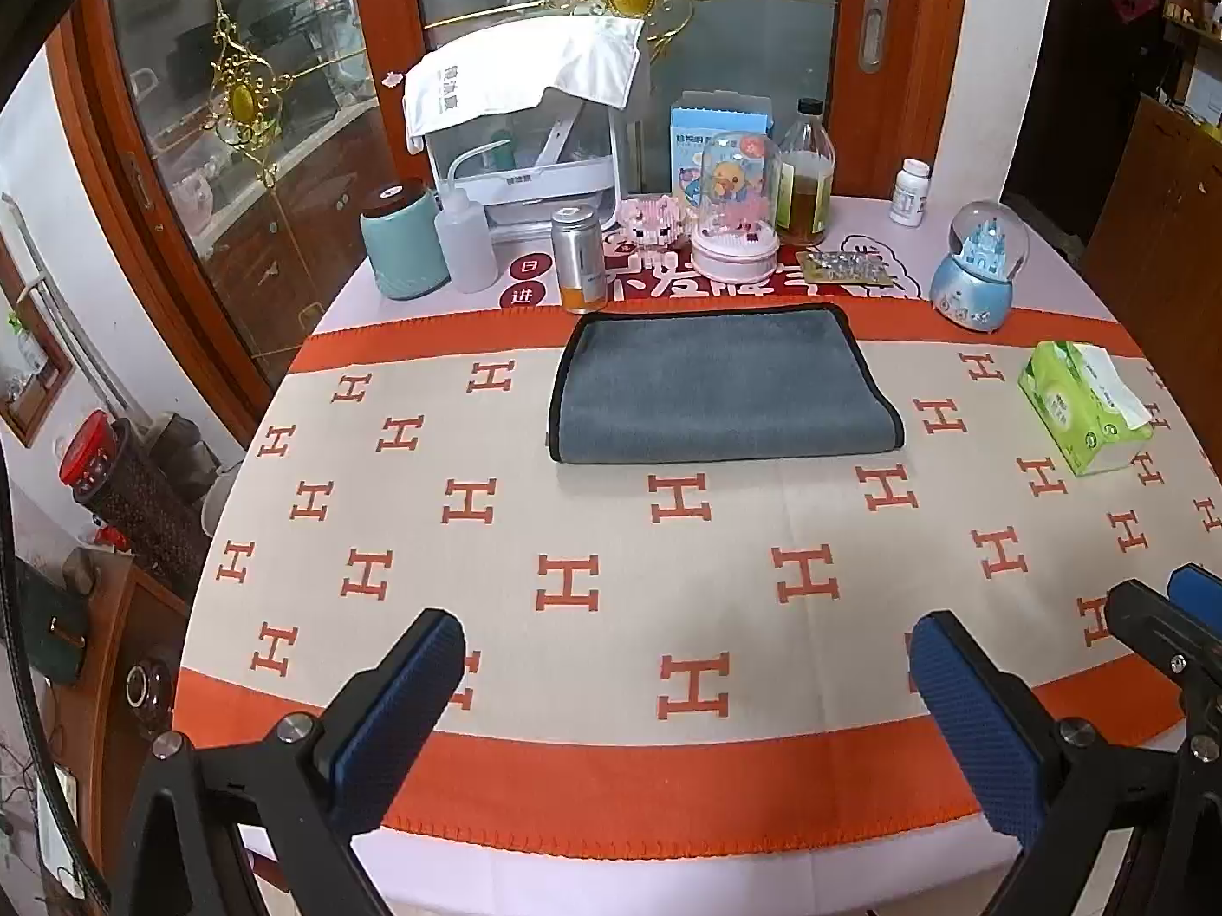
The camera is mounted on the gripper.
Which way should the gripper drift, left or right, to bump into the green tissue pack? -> right
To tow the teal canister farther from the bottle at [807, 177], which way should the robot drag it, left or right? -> left
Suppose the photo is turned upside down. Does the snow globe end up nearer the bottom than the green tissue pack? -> yes
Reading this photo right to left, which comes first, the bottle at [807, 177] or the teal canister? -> the bottle
